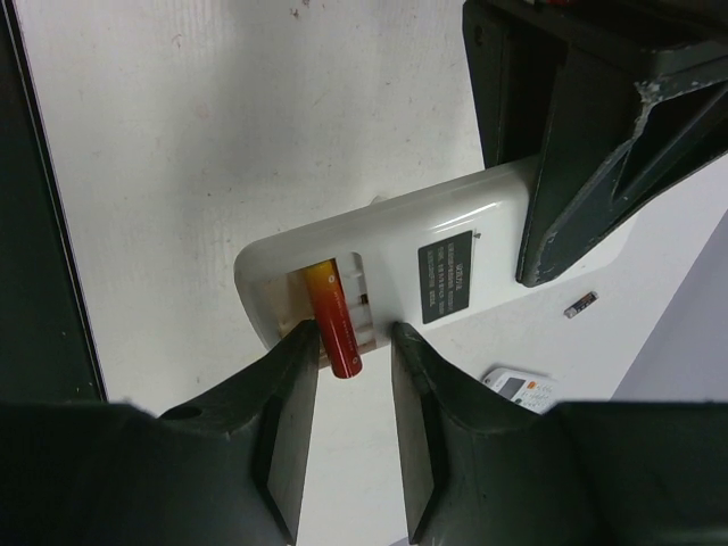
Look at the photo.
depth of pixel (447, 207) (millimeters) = 120
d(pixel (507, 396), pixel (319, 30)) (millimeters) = 431
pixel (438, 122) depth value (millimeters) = 290
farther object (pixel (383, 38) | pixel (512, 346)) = pixel (512, 346)
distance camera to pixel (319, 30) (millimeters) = 226
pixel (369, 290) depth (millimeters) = 127
